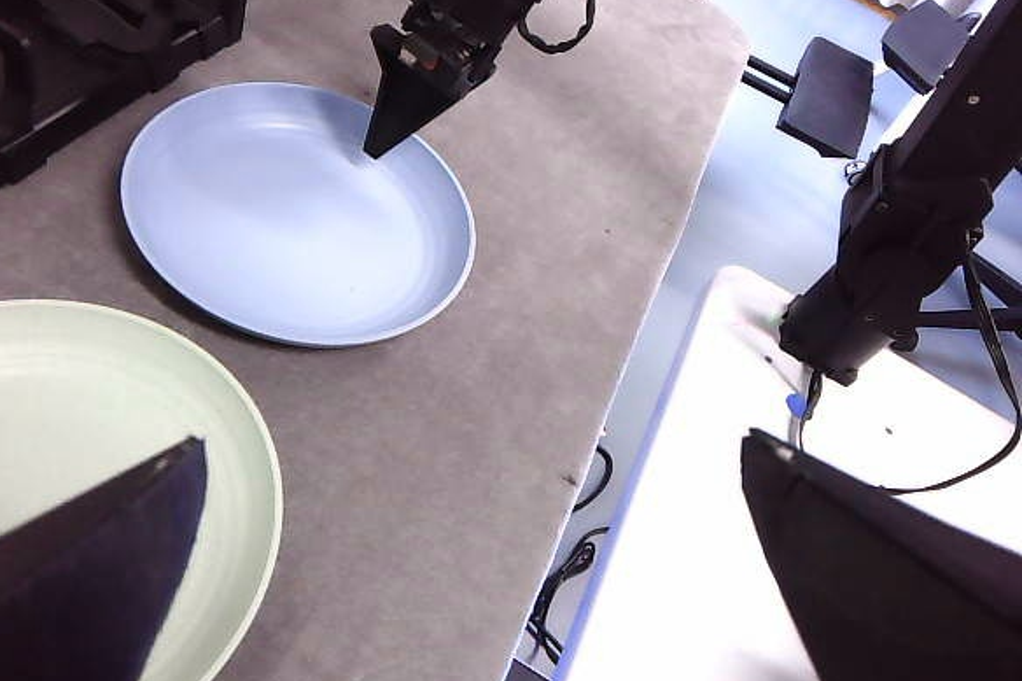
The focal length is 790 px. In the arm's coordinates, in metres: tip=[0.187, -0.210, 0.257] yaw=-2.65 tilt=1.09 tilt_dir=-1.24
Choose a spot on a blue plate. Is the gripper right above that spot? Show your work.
Blue plate: pixel (312, 244)
Spot straight below the gripper: below the picture
Gap right in the picture ≈ -0.031 m
Gap up in the picture ≈ 0.263 m
Picture right, in the arm's axes = (cos(yaw), sin(yaw)) = (cos(-2.65), sin(-2.65)) = (-0.882, -0.472)
Picture up, in the arm's axes = (-sin(yaw), cos(yaw)) = (0.472, -0.882)
Move = gap right · picture right + gap up · picture up = -0.031 · (-0.882, -0.472) + 0.263 · (0.472, -0.882) = (0.151, -0.217) m
Target = tip + move = (0.187, -0.210) + (0.151, -0.217) = (0.338, -0.427) m
Length of the move = √(0.151² + (-0.217)²) = 0.264 m
Lined up (within 0.02 m)? 0.264 ≥ 0.02, so no
